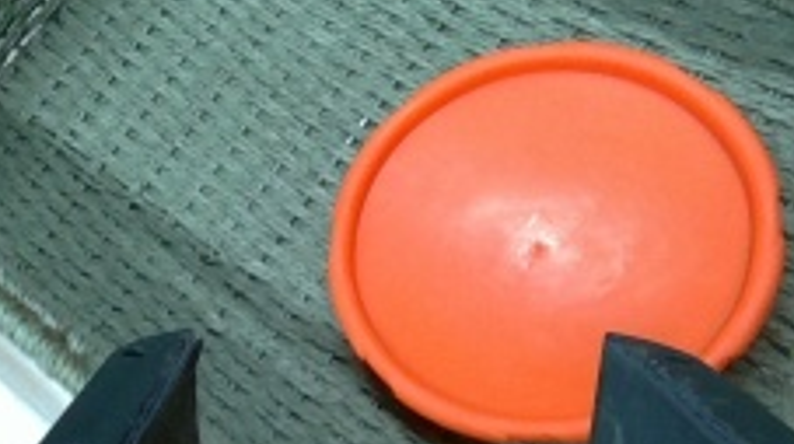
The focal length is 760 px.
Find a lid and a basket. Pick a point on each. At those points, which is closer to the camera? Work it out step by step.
Lid: at (554, 218), depth ≈ 26.8 cm
Basket: at (92, 92), depth ≈ 37.3 cm
Depths: 26.8 < 37.3
Answer: lid
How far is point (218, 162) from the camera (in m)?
0.338
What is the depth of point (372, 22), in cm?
33.6
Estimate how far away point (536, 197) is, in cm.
27.1
